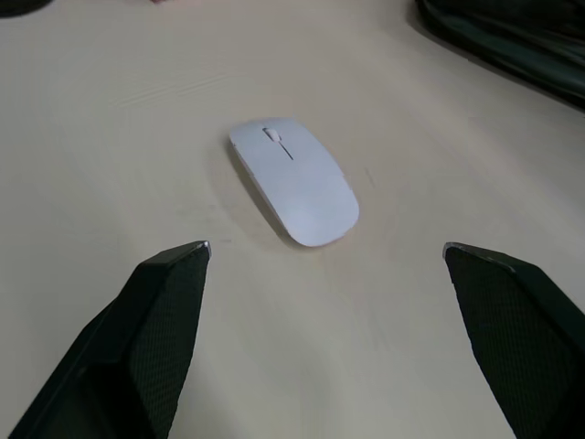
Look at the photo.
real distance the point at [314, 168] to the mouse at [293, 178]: 18 mm
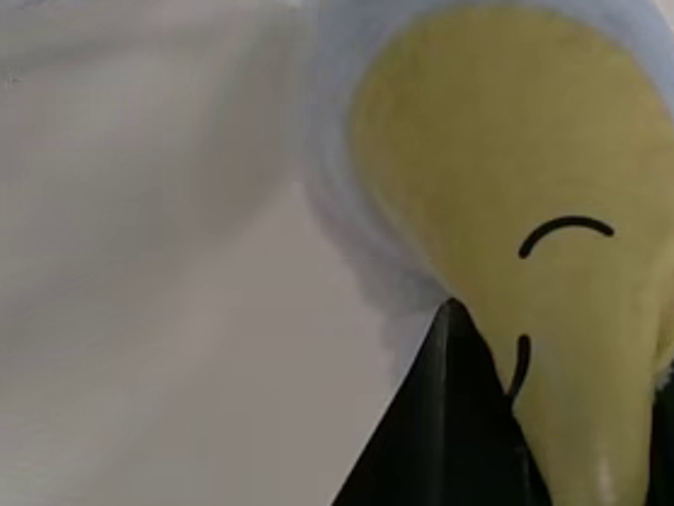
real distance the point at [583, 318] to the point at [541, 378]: 5 mm
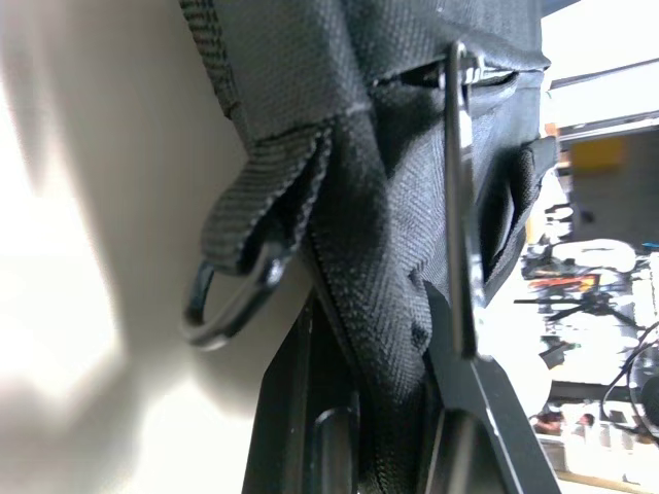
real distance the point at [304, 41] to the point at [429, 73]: 24 mm
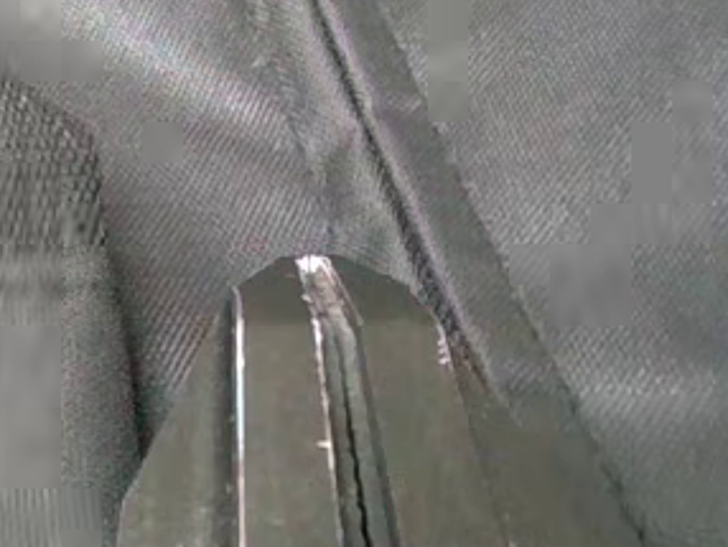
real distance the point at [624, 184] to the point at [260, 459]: 55 mm
